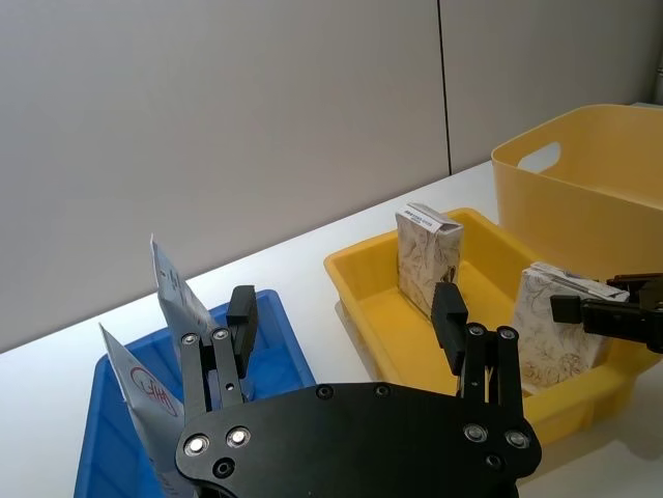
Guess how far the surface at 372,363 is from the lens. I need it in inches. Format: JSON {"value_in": 15.5}
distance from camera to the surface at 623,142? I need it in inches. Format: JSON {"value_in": 18.0}
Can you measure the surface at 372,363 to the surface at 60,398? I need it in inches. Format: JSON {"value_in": 13.2}
